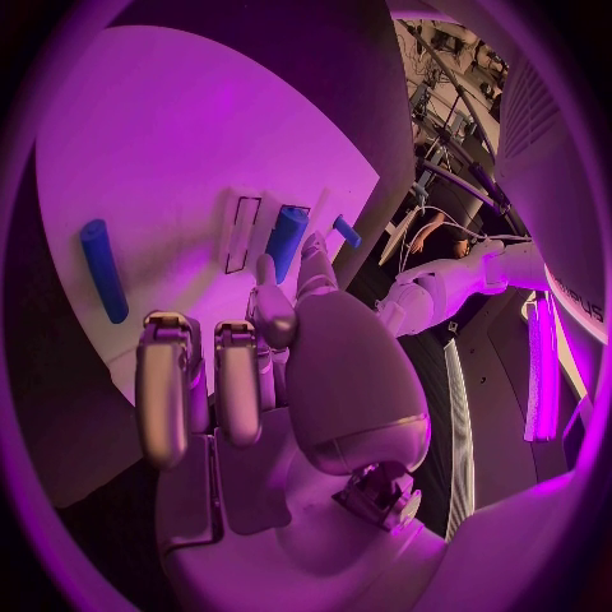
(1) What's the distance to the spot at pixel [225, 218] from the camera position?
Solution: 112 mm, roughly.
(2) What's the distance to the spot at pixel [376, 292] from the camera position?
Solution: 1841 mm, roughly.
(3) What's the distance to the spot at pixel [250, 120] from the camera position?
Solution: 79 mm, roughly.
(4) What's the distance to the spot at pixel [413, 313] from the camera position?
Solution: 310 mm, roughly.
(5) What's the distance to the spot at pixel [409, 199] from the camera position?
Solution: 1222 mm, roughly.
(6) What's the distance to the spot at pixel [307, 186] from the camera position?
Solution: 157 mm, roughly.
